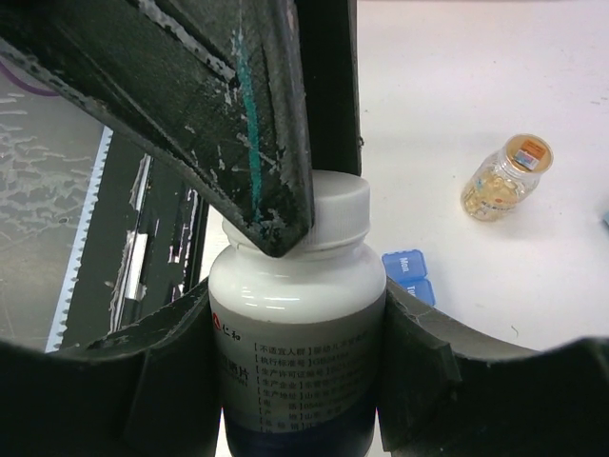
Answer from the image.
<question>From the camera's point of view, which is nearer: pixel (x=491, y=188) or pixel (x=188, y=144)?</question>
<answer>pixel (x=188, y=144)</answer>
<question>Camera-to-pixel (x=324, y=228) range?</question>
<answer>8.7 cm</answer>
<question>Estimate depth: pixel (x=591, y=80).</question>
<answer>44.5 cm</answer>
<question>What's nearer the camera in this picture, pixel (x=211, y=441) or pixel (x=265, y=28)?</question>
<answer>pixel (x=265, y=28)</answer>
